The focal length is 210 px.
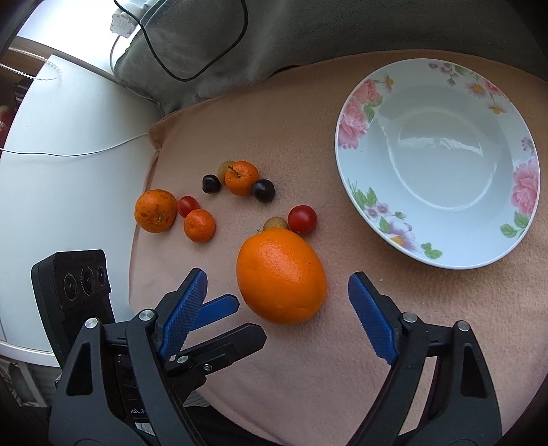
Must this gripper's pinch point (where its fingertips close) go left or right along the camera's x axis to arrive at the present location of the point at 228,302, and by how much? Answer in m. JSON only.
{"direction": "left", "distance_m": 0.042}

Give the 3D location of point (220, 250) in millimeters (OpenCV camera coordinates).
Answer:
(-64, 39, 240)

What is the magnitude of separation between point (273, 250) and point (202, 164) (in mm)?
223

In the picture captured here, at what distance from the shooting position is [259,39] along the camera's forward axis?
182 millimetres

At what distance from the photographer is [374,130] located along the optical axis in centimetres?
15.3

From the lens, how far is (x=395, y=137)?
0.487 feet

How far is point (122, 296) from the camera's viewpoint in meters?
0.373

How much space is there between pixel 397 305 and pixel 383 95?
0.174 metres

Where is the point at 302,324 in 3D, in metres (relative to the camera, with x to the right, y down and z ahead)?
(0.024, 0.093, 0.165)

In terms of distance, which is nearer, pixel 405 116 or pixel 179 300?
pixel 179 300

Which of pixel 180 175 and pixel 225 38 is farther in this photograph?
pixel 180 175

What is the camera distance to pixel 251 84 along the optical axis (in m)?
0.267

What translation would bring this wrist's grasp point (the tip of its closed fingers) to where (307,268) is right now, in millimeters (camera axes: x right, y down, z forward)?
(20, -3, 6)

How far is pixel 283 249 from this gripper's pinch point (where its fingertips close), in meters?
0.018

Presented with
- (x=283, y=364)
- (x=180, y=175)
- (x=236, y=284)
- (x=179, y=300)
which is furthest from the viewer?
(x=180, y=175)

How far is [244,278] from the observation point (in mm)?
141

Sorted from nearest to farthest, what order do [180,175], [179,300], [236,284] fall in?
[179,300] < [236,284] < [180,175]

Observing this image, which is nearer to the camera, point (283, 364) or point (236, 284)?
point (283, 364)

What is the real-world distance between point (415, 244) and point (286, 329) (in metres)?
0.130

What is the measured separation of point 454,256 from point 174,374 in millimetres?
173

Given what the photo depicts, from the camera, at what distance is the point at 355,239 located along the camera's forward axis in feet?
0.526

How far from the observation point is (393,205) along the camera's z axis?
13.3cm

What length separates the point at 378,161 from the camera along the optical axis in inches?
5.89

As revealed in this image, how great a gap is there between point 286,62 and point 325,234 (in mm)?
204

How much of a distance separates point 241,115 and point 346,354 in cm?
30.9

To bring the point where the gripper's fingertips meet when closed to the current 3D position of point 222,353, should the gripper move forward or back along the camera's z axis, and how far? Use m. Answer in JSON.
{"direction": "back", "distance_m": 0.036}

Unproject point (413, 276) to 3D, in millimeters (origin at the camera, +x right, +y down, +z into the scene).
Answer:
(102, 44, 127)
